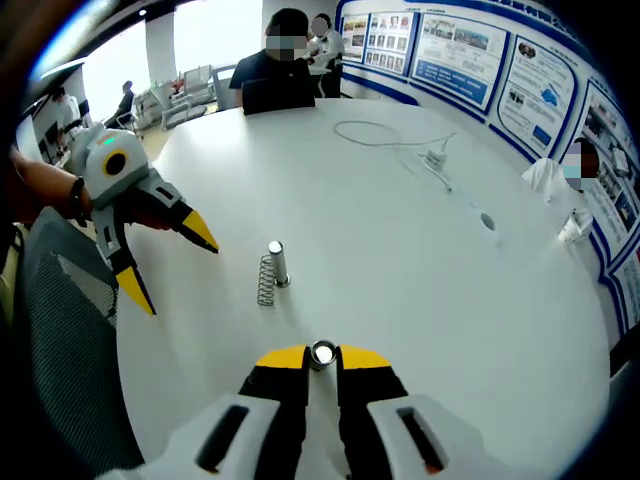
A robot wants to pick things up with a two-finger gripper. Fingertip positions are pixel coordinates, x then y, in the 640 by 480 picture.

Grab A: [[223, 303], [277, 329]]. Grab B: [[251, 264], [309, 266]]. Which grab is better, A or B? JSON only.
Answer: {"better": "B", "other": "misses"}

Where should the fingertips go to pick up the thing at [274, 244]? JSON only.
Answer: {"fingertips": [[253, 260], [307, 274]]}

